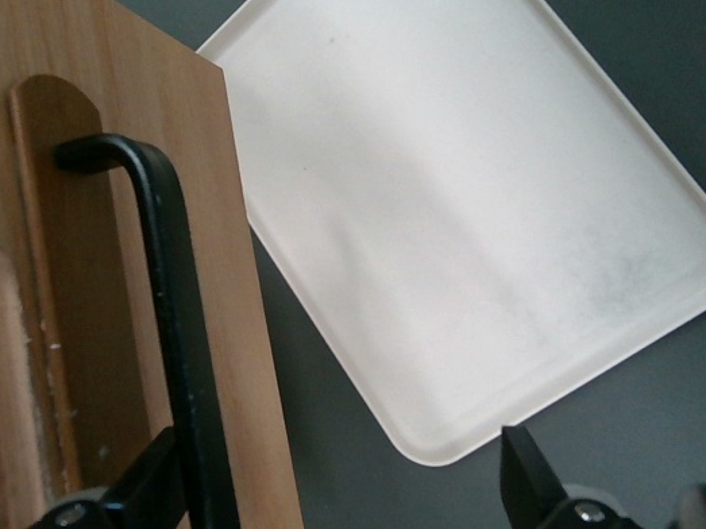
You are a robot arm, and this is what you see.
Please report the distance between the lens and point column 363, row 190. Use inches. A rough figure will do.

16 inches

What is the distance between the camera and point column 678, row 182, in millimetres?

326 millimetres

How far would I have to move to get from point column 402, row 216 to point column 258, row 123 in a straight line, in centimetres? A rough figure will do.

14 centimetres

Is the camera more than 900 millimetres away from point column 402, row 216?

no

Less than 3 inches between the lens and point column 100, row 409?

no

